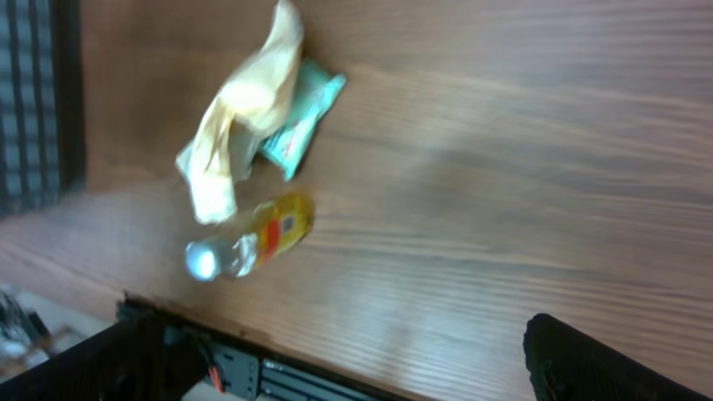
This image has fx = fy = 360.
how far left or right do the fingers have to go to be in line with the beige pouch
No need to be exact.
Measured left/right from the fingertips, the beige pouch sits 3 inches to the left.
